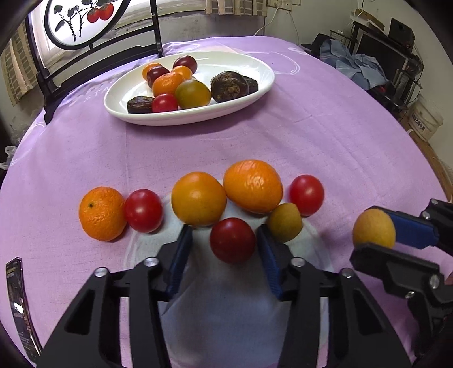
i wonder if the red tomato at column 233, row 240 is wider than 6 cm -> no
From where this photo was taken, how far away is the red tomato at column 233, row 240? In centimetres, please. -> I'd estimate 9.8 cm.
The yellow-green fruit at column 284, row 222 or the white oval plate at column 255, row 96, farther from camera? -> I'd go with the white oval plate.
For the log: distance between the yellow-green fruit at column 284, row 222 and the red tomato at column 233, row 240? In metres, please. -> roughly 0.034 m
